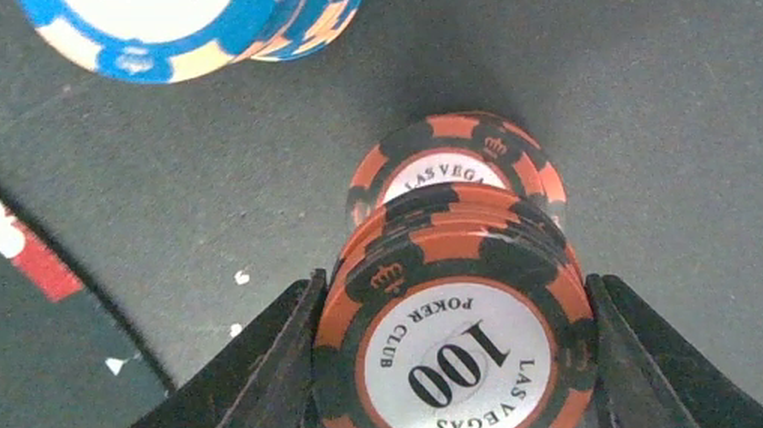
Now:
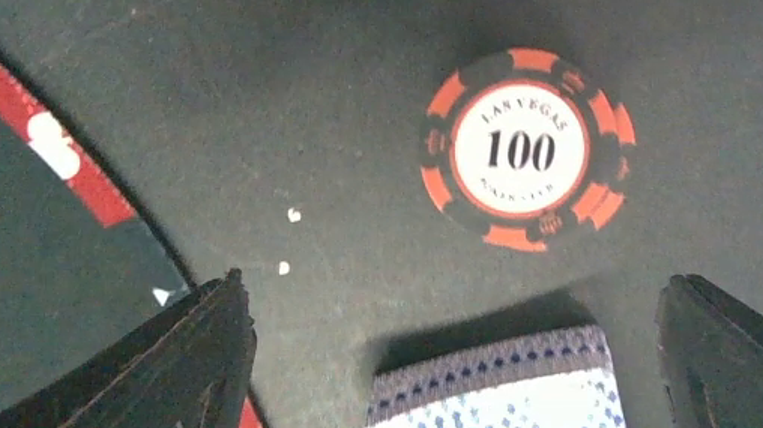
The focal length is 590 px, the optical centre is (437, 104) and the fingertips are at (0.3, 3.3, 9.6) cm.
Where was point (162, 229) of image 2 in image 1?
[112, 299]
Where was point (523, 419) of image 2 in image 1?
out of view
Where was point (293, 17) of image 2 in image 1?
[225, 85]
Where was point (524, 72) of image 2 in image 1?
[445, 140]
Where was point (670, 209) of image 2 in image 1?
[613, 242]
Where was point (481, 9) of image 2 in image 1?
[410, 65]
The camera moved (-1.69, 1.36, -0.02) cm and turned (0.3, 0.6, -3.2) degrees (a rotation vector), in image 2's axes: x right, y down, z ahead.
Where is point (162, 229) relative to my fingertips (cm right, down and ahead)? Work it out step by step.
Match in image 1: (112, 299)
Lens distortion: small
Without the rotation = (112, 299) rotated by (-0.3, -0.6, 3.2) degrees = (93, 285)
Shift in x = 93 - 162 = -69 px
Pixels from centre = 93 - 437 = -344 px
Depth = (focal length * move right - pixels from centre * move ahead) / shift = (590 * (-1.69) - (-344) * (-0.02)) / (-69) = (-997.1 - 6.88) / (-69) = -1003.98 / (-69) = 14.6 cm
Right of the camera = (x - centre x) * depth / focal length = (162 - 437) * 14.6 / 590 = -6.8 cm
Down from the camera = (y - centre y) * depth / focal length = (229 - 104) * 14.6 / 590 = 3.1 cm
From the fingertips = (right, down, depth) - fingertips = (-6.8, 3.1, 14.6) - (0.3, 3.3, 9.6) = (-7.1, -0.2, 5.0) cm
Between the fingers? no
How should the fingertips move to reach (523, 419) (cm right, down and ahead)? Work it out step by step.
Match in image 1: out of view, so can't triangulate
Estimated depth: about 13.7 cm
Right of the camera = (x - centre x) * depth / focal length = (523 - 437) * 13.7 / 590 = 2.0 cm
Down from the camera = (y - centre y) * depth / focal length = (419 - 104) * 13.7 / 590 = 7.3 cm
From the fingertips = (right, down, depth) - fingertips = (2.0, 7.3, 13.7) - (0.3, 3.3, 9.6) = (1.7, 4.0, 4.1) cm
Between the fingers? no
